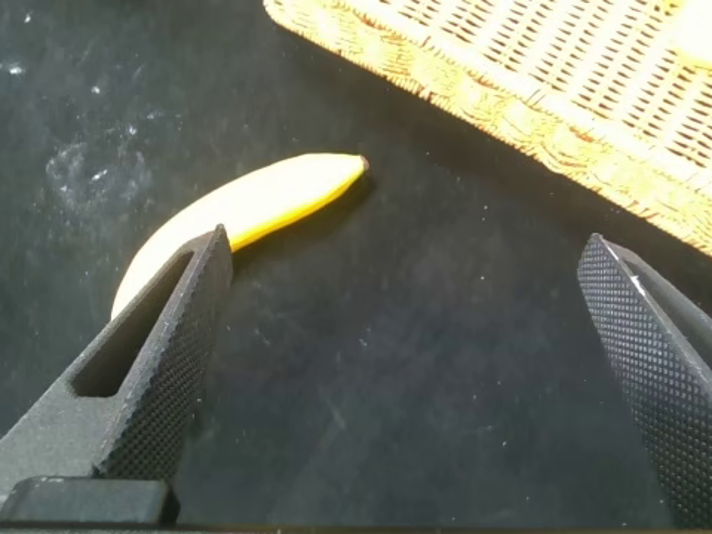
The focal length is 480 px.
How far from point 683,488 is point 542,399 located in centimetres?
18.4

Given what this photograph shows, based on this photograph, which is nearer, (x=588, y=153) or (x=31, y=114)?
(x=588, y=153)

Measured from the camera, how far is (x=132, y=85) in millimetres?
318

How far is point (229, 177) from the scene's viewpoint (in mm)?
301

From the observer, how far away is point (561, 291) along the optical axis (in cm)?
26.2

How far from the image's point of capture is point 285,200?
268 millimetres

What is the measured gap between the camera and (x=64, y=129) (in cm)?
32.3

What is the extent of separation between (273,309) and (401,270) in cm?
7.9

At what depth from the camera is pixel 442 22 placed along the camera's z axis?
0.923 ft

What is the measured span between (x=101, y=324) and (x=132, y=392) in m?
0.256

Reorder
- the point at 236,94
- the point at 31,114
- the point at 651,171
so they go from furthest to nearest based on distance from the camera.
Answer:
1. the point at 31,114
2. the point at 236,94
3. the point at 651,171

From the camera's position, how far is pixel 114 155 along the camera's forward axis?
0.315 m

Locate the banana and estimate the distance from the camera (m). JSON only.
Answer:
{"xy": [261, 200], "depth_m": 0.270}

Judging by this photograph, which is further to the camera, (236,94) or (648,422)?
(236,94)

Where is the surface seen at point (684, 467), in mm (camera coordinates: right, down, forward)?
(58, 36, 82)

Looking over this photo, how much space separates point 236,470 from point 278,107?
0.720ft

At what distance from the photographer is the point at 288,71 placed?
0.988ft

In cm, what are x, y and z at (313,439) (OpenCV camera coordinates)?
(-2.4, 9.9, 27.6)
